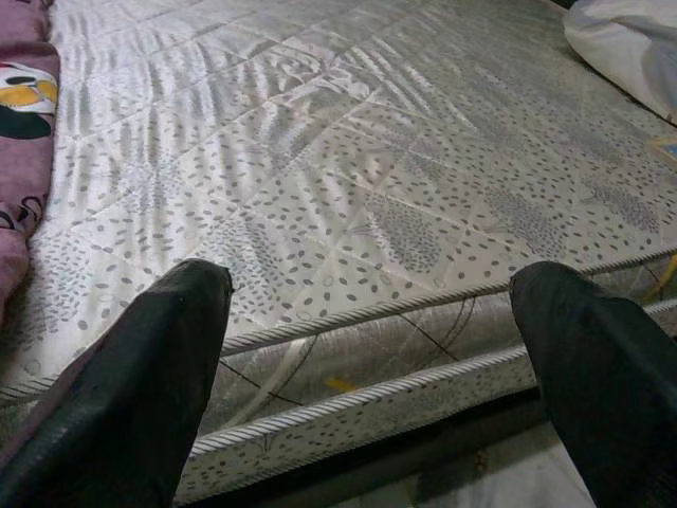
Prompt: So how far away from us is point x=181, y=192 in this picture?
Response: 0.407 metres.

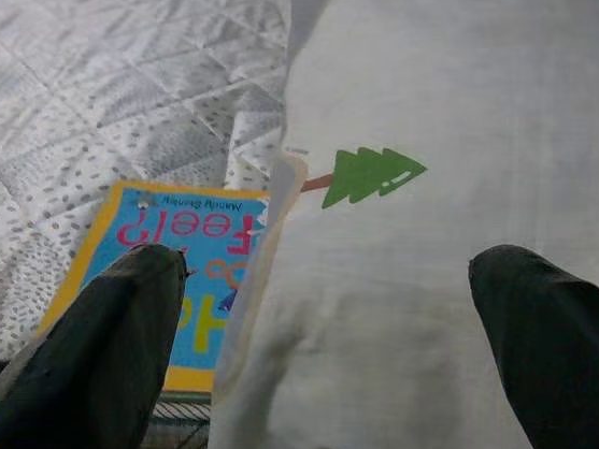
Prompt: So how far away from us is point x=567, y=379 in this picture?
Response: 0.070 metres.

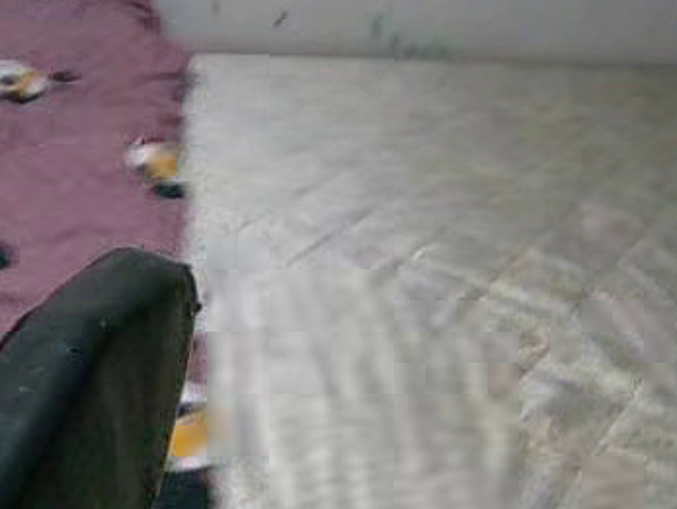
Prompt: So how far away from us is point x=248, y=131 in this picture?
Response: 1.166 metres.

